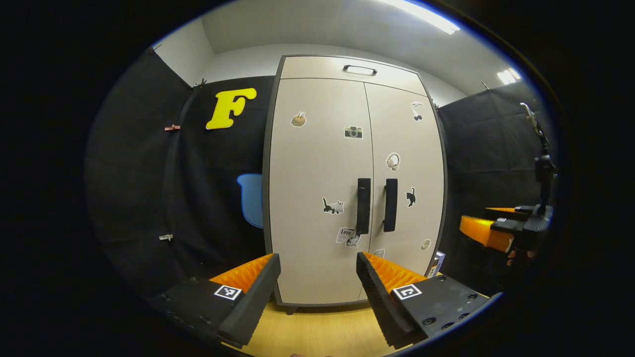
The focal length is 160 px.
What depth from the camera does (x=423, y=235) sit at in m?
0.360

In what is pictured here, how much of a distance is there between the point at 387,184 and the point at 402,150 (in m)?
0.124

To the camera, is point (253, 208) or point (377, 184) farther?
point (253, 208)

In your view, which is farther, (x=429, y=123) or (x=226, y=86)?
(x=226, y=86)

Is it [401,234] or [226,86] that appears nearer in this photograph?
[401,234]

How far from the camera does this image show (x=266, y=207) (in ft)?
1.174

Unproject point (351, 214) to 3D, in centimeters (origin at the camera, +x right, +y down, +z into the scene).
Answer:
(8.5, 9.2, 36.6)

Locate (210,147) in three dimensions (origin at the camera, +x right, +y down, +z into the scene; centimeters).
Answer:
(-55.9, -20.1, 69.3)

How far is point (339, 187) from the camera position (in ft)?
1.202

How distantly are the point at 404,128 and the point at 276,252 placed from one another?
507 millimetres

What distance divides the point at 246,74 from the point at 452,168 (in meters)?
1.415

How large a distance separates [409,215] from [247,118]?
867mm

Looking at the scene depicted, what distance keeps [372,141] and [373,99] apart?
14.5 centimetres

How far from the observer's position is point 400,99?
0.370 metres

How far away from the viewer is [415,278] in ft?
0.253

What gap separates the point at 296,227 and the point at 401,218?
27.1 centimetres

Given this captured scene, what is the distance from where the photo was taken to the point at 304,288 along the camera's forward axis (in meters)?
0.366

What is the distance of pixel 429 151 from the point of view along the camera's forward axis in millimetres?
363

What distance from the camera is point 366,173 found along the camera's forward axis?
368 mm

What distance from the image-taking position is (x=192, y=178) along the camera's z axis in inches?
25.92

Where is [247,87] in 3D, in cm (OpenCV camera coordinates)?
(-41.9, -65.1, 74.5)
